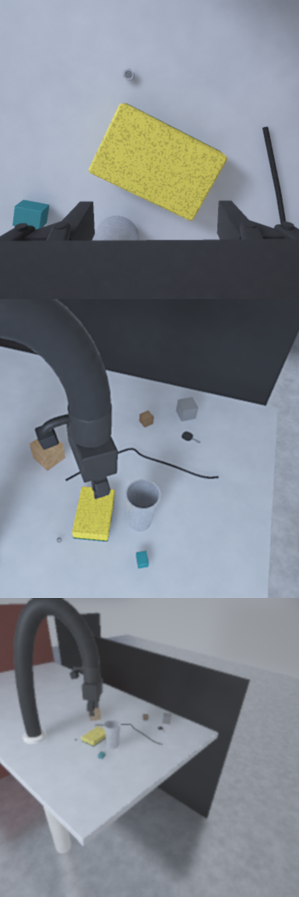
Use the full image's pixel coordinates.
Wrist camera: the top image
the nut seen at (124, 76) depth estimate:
25.0 cm
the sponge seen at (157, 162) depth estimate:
24.3 cm
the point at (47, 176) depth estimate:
27.5 cm
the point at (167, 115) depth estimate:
26.0 cm
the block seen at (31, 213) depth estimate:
26.3 cm
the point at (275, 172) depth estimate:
26.1 cm
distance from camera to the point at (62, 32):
25.0 cm
